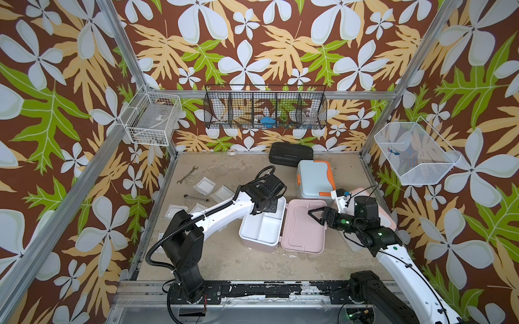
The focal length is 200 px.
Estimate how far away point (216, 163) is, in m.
1.184
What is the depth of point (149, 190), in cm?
100.5
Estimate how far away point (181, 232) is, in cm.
50.8
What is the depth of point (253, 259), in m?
0.843
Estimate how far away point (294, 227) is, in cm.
79.6
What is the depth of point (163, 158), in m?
1.154
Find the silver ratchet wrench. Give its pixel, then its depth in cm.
(186, 196), 103.1 cm
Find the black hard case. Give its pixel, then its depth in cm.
(290, 154), 112.1 cm
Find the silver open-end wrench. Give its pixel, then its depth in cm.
(194, 168), 115.6 cm
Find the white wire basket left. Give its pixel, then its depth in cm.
(150, 121), 86.6 cm
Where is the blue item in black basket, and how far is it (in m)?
(268, 122), 0.964 m
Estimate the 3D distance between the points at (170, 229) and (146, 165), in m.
0.636
